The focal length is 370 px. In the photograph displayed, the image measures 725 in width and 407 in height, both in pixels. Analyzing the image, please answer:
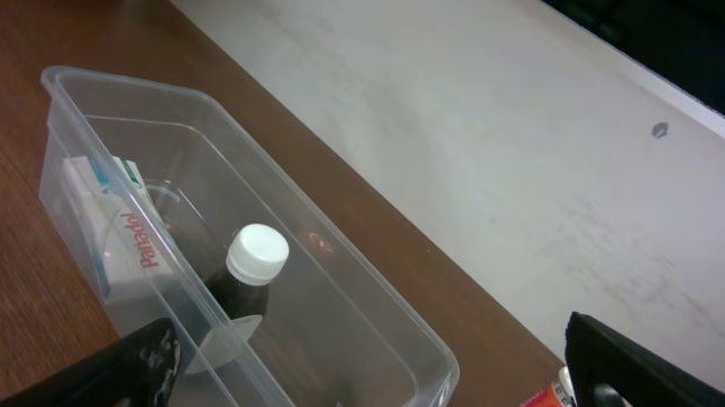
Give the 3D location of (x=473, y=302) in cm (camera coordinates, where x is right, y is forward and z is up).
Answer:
(16.7, 56.4, -14.9)

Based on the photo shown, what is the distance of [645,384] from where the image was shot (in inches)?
2.65

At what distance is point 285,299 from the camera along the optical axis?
31.9 cm

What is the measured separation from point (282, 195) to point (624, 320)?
531 millimetres

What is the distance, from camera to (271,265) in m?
0.199

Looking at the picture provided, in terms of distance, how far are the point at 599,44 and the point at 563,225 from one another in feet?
0.832

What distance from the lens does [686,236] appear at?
49.0cm

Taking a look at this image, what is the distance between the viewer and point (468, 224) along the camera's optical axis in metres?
0.615

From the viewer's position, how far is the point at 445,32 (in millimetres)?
582

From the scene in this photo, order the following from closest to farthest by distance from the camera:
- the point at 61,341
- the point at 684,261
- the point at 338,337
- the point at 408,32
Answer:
the point at 61,341
the point at 338,337
the point at 684,261
the point at 408,32

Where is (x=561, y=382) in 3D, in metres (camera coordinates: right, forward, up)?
(0.128, 0.238, -0.115)

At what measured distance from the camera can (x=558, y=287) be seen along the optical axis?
57.0cm

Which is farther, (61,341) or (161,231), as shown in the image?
(61,341)

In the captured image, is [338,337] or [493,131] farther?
[493,131]

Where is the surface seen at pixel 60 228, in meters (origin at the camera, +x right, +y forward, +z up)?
(-0.220, 0.267, -0.018)

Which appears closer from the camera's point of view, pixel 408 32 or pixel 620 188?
pixel 620 188

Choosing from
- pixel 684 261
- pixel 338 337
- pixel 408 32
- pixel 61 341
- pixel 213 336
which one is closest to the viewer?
pixel 213 336

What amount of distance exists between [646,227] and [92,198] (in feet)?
2.077

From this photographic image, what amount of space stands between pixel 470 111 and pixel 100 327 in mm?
535

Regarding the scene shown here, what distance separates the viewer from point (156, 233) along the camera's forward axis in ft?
0.622

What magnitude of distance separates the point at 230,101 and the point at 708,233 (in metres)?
0.711

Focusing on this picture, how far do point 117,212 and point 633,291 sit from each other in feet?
2.070

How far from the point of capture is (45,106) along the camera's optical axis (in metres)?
0.358
